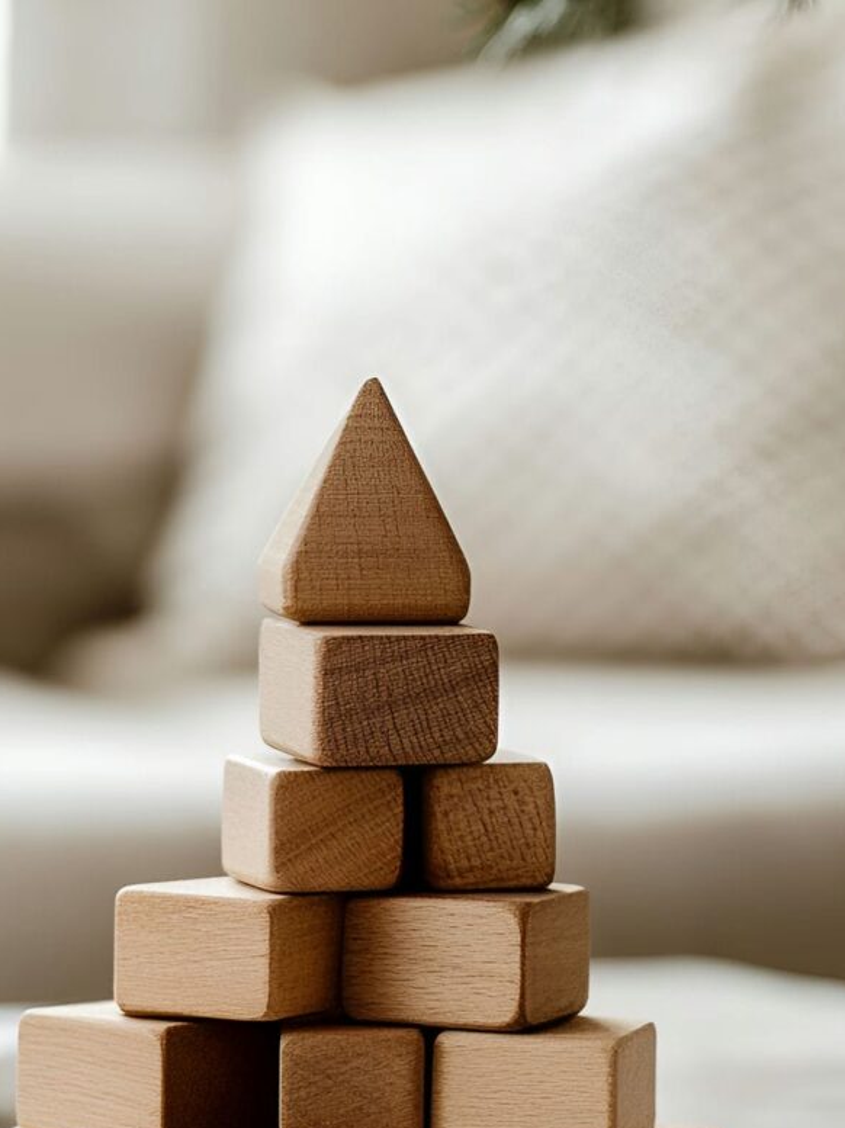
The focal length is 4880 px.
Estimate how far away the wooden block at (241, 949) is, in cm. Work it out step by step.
Edge pixels: (114, 944), (339, 955)
Actual span ≈ 4.6 cm
Span in the image = sqrt((339 - 114)^2 + (955 - 944)^2) = 225 px
Depth = focal length * actual span / span in the image = 4880 * 4.6 / 225 = 99.8 cm
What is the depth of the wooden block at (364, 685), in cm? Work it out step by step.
Edge pixels: (259, 691), (499, 701)
Actual span ≈ 4.9 cm
Span in the image = sqrt((499 - 259)^2 + (701 - 691)^2) = 240 px
Depth = focal length * actual span / span in the image = 4880 * 4.9 / 240 = 99.6 cm
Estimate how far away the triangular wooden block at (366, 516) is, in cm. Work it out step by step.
Edge pixels: (371, 378), (369, 625)
Actual span ≈ 5.1 cm
Span in the image = sqrt((371 - 369)^2 + (625 - 378)^2) = 247 px
Depth = focal length * actual span / span in the image = 4880 * 5.1 / 247 = 100.8 cm
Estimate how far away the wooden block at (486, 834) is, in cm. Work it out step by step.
Edge pixels: (417, 821), (556, 821)
Actual span ≈ 2.8 cm
Span in the image = 556 - 417 = 139 px
Depth = focal length * actual span / span in the image = 4880 * 2.8 / 139 = 98.3 cm
